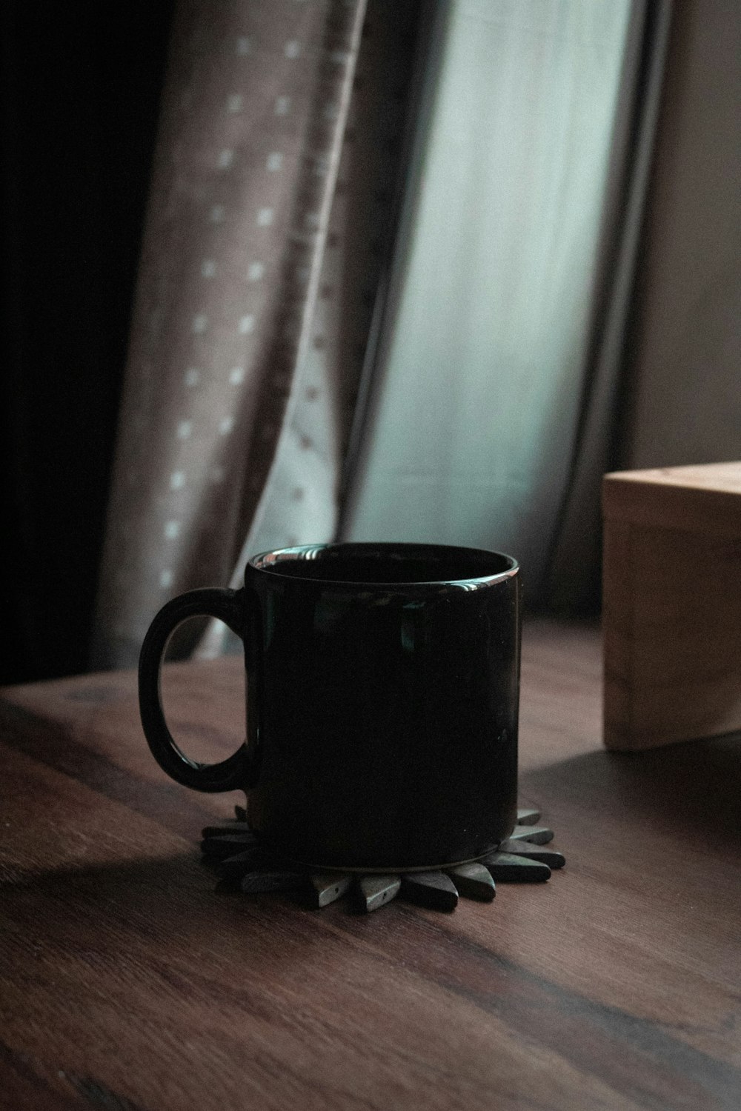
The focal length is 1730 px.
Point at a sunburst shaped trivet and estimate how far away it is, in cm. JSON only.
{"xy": [384, 886], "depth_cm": 51.1}
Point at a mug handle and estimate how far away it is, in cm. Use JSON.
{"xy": [153, 693], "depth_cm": 53.2}
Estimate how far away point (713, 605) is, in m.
0.66
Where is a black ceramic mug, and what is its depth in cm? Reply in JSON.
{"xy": [366, 704], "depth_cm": 50.5}
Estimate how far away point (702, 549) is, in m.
0.65
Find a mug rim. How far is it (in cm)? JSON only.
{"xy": [359, 546], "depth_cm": 56.9}
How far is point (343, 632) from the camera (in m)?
0.50
